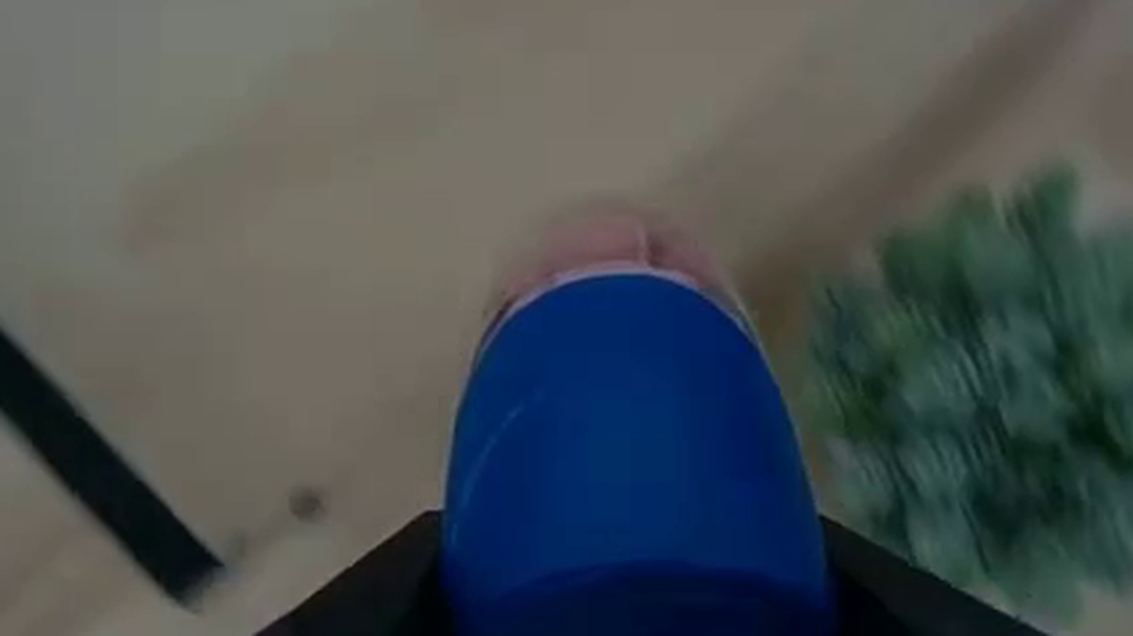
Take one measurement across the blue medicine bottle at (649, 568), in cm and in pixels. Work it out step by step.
True size ≈ 3.9 cm
Opposite edges: (445, 579), (824, 560)
Apparent size = √((824 − 445)² + (579 − 560)²) = 379 px
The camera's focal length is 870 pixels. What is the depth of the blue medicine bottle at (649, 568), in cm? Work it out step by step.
Distance from the camera = focal length × true size ÷ apparent size = 870 × 3.9 ÷ 379 = 9.0 cm
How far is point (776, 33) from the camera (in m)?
0.217
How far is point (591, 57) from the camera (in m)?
0.210
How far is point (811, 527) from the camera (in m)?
0.092
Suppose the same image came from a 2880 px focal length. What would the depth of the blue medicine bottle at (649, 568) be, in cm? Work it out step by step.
Distance from the camera = focal length × true size ÷ apparent size = 2880 × 3.9 ÷ 379 = 29.6 cm
